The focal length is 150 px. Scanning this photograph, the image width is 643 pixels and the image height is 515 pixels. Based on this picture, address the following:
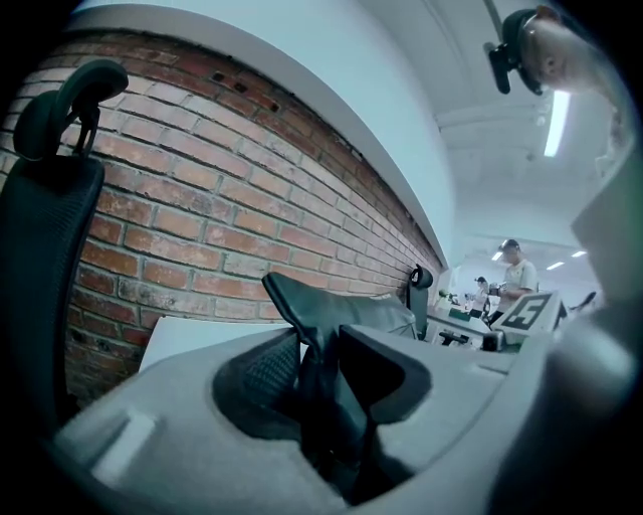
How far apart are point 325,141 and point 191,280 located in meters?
0.584

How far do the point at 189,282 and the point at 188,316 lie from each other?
88 millimetres

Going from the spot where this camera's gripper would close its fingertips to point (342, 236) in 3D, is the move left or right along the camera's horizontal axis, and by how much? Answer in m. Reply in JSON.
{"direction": "right", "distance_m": 0.073}

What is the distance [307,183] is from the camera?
0.448 meters

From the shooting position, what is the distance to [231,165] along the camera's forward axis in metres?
0.307

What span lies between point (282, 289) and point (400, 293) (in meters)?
1.162

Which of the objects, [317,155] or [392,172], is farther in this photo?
[392,172]

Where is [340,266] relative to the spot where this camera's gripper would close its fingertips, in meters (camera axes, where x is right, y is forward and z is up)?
(0.067, 0.477, 0.013)

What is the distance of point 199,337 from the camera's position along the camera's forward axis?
279 millimetres

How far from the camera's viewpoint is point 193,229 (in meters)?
0.279

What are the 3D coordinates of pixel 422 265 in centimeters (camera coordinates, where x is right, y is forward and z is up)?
(101.7, 135.4, -9.4)

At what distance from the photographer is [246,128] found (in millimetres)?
304

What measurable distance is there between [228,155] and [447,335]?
5.814 feet

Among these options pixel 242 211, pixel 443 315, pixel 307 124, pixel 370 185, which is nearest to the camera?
pixel 242 211

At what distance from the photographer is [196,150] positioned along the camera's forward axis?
247 mm

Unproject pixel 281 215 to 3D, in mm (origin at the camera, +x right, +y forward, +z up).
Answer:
(-110, 412, 113)

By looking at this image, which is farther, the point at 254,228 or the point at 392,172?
the point at 392,172

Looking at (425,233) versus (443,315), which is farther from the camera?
(443,315)

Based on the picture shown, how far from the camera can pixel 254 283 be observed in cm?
38.8

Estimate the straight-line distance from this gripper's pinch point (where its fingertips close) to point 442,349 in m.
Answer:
0.076

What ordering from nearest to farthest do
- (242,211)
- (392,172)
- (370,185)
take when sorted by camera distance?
(242,211) → (392,172) → (370,185)

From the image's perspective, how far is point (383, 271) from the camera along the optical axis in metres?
0.820

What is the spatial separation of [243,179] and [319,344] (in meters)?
0.396

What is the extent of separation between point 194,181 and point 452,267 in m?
3.261

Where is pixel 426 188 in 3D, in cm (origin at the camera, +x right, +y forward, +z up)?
(65.8, 79.0, 41.9)

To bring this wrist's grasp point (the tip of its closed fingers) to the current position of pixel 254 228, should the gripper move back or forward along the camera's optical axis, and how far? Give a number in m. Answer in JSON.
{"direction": "forward", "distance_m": 0.260}

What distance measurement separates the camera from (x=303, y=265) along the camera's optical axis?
481 mm
